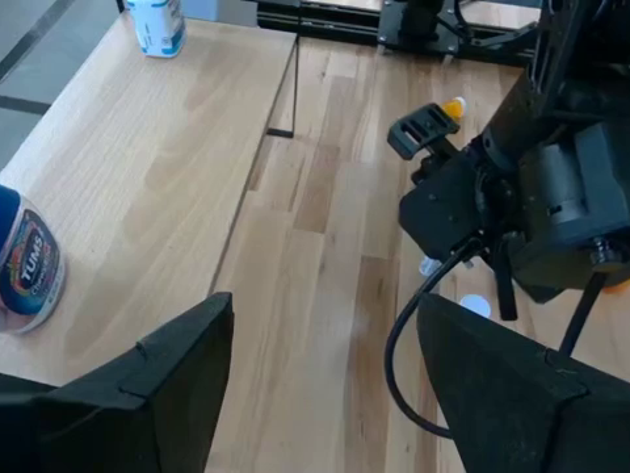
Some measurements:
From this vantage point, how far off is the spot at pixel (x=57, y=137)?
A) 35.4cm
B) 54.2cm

A

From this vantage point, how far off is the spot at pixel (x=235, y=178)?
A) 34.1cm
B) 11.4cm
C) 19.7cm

A

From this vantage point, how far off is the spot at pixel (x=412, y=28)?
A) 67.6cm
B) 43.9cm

A

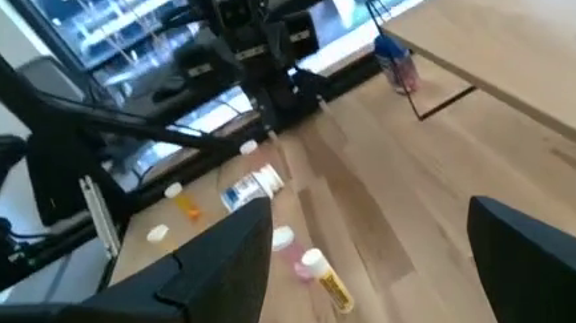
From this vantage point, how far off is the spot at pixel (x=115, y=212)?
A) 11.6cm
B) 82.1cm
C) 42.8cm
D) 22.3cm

B

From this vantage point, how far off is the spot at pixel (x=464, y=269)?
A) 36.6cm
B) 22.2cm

A

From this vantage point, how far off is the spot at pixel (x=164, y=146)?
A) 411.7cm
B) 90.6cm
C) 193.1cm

B

